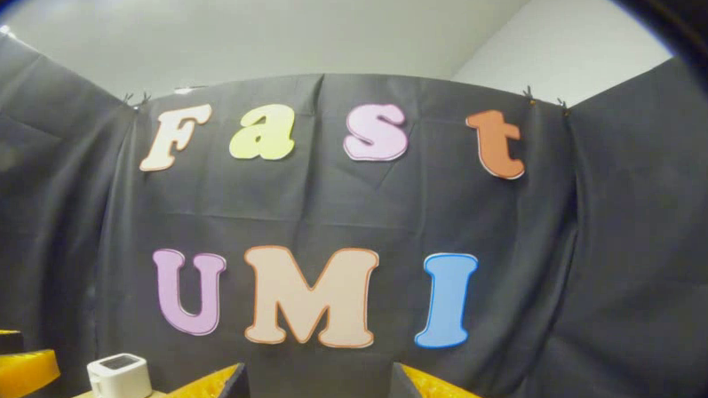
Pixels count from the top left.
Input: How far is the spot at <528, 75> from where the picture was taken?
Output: about 52.9 inches
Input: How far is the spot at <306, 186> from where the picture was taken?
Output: about 33.2 inches
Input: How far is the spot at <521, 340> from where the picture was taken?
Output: about 27.6 inches
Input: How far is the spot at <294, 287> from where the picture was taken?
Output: about 28.9 inches
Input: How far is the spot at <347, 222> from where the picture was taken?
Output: about 31.8 inches
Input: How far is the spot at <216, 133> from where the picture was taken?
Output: about 36.4 inches
